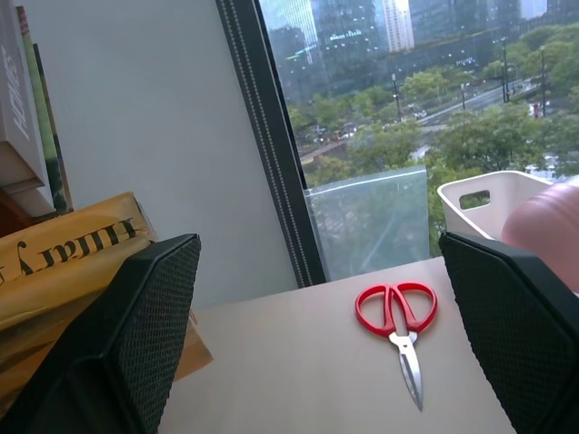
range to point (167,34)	569 mm
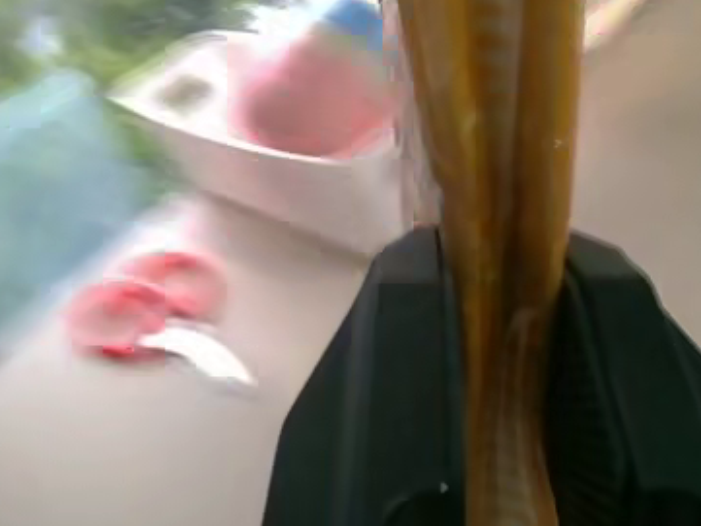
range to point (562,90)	70 mm
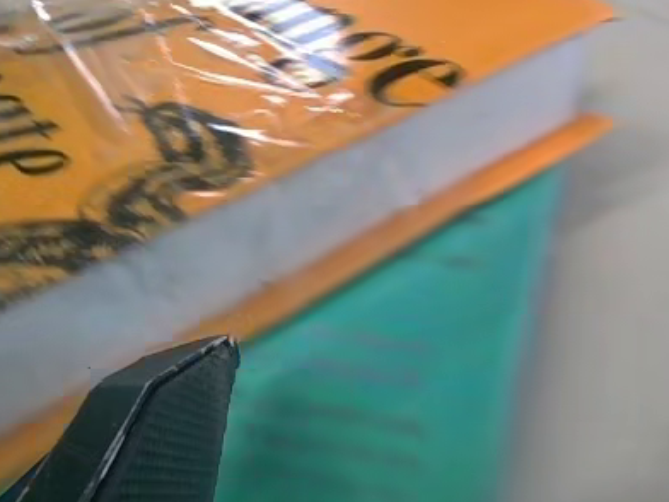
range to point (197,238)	130 mm
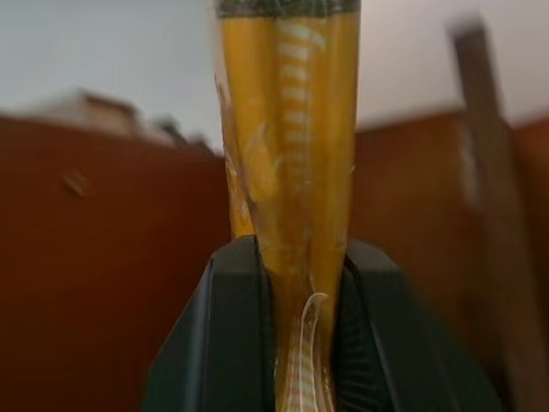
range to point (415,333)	69 mm
